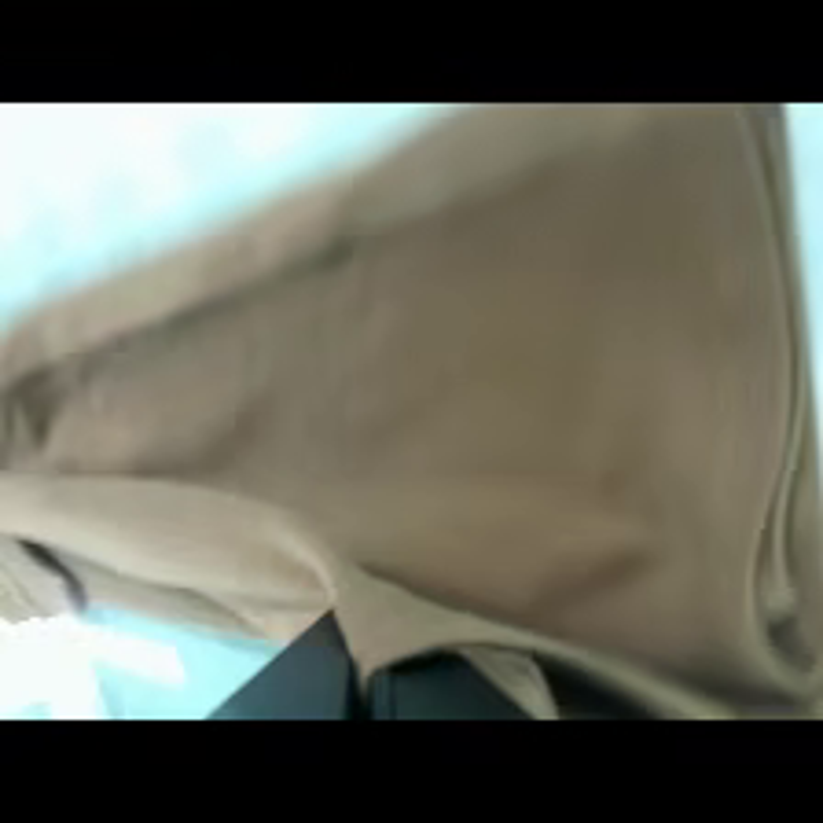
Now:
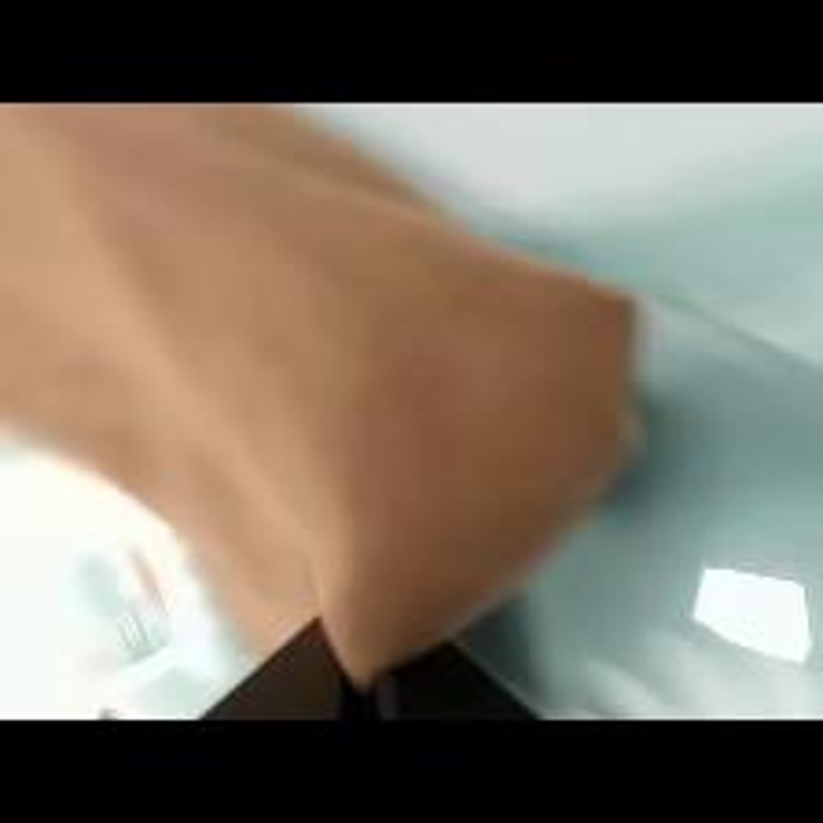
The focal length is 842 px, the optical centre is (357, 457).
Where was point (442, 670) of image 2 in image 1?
on the gripper
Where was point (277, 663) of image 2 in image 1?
on the gripper
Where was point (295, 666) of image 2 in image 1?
on the gripper
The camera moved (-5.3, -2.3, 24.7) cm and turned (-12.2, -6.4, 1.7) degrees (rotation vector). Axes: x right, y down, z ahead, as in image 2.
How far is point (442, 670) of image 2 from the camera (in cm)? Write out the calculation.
In image 1: it moves with the camera, so can't triangulate
Depth ≈ 14.8 cm
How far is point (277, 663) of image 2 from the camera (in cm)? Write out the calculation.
In image 1: it moves with the camera, so can't triangulate
Depth ≈ 15.0 cm
